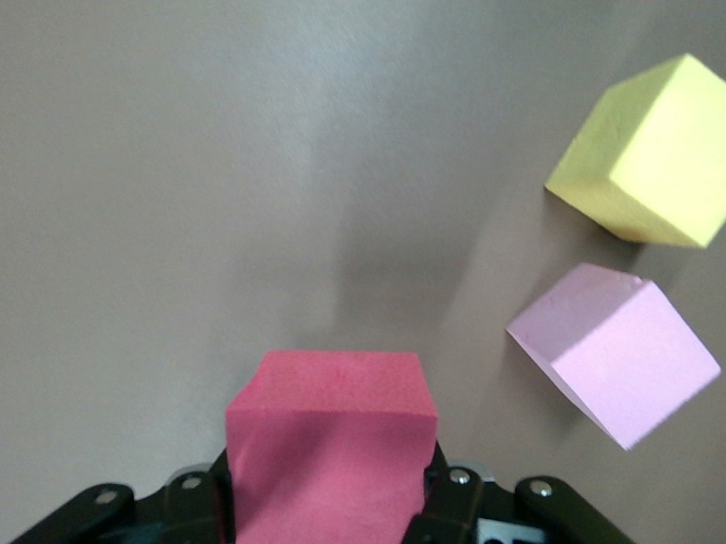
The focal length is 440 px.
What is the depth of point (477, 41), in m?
0.23
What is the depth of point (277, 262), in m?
0.25
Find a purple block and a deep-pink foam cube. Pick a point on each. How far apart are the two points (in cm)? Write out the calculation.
Purple block: at (604, 333), depth ≈ 19.9 cm
Deep-pink foam cube: at (331, 430), depth ≈ 11.8 cm
Difference across the image ≈ 11.9 cm
Depth difference = 19.9 − 11.8 = 8.1 cm
Total distance = √(difference across the image² + depth difference²) = √(11.9² + 8.1²) = 14.4 cm
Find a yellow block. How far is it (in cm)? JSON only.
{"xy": [641, 169], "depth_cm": 19.1}
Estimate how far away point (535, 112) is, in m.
0.24
